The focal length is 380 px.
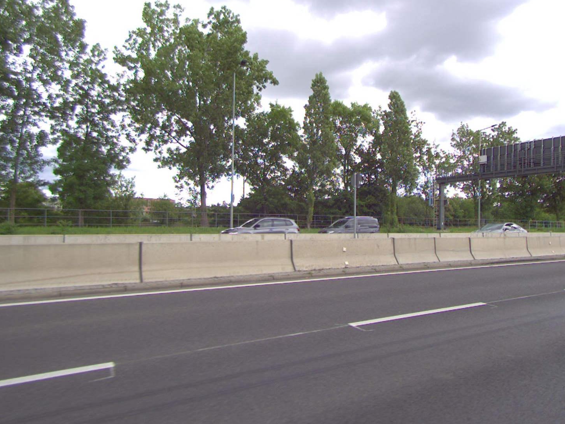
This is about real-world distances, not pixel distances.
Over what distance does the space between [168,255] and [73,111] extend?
90.6 feet

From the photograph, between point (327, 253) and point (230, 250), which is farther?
point (327, 253)

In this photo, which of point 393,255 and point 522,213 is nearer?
point 393,255

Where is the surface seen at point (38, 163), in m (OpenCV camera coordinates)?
(-17.07, -3.26, 27.26)

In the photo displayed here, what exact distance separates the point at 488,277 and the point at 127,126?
1332 inches

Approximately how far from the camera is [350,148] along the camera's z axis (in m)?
42.8

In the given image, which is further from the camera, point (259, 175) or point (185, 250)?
point (259, 175)

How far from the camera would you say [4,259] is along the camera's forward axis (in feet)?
21.5

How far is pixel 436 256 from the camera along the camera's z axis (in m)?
12.0

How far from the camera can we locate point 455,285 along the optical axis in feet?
26.1

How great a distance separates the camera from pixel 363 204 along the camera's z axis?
41.1m

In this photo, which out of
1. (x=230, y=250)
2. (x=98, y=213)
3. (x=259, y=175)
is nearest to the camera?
(x=230, y=250)

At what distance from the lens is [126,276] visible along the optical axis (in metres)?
7.38

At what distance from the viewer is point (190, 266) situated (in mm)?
8091

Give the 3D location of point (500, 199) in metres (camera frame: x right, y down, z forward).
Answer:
(36.29, -2.00, 63.20)

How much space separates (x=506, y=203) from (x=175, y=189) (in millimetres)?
51253

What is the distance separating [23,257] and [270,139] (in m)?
32.9

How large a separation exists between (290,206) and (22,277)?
35.1 meters

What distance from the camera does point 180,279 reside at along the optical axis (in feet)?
25.1

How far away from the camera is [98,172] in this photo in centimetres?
2841

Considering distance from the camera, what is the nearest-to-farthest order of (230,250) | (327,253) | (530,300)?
(530,300)
(230,250)
(327,253)

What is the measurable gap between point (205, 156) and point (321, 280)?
84.0ft

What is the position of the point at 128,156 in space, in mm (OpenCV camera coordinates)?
(-12487, -4289, 31471)
